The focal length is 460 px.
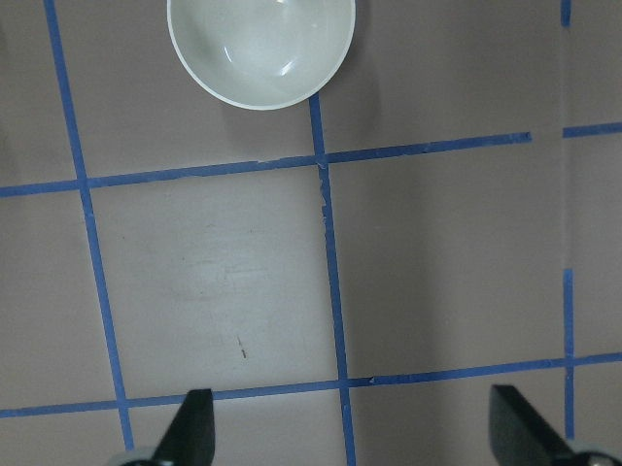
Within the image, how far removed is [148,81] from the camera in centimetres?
43.6

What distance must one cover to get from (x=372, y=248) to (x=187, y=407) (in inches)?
13.96

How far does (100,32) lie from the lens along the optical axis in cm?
42.7

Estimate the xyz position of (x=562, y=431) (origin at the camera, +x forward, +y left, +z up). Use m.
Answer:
(0.501, -0.269, -0.221)

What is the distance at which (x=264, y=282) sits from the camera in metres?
0.472

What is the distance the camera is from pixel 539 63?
428 mm

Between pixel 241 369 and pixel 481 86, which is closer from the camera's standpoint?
pixel 481 86

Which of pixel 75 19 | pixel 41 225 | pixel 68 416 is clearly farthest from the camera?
pixel 68 416

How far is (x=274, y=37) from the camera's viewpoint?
429 mm

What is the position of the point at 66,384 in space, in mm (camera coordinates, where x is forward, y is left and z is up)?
(494, 275, -167)

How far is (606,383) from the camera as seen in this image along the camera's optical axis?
490 mm

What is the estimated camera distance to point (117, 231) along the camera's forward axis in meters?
0.463

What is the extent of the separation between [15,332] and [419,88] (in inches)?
19.27

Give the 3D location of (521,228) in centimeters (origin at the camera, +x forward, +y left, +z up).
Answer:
(46.0, -20.5, 0.3)

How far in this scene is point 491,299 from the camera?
47.4cm

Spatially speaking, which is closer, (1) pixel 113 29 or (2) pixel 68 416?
(1) pixel 113 29

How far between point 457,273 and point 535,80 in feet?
0.660

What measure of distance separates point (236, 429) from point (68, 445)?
0.191 meters

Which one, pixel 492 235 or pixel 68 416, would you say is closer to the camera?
pixel 492 235

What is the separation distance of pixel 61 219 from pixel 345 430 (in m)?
0.374

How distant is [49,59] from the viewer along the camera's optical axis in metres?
0.432

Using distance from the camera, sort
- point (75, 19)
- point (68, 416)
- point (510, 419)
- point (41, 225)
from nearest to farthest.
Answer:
1. point (510, 419)
2. point (75, 19)
3. point (41, 225)
4. point (68, 416)

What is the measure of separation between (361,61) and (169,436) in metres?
0.392
